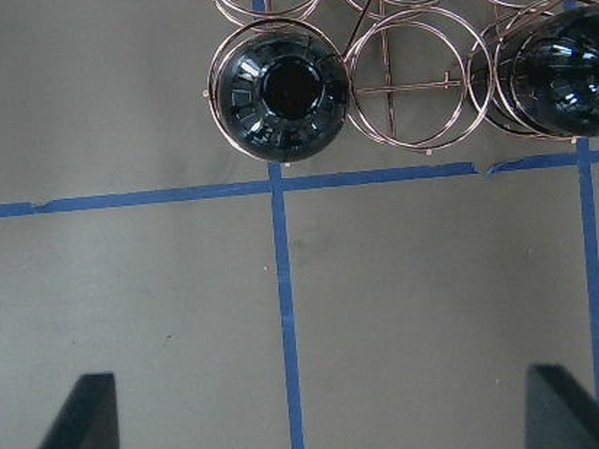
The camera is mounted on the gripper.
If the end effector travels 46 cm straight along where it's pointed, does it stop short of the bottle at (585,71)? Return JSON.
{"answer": false}
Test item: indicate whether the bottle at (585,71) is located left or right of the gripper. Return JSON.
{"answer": "right"}
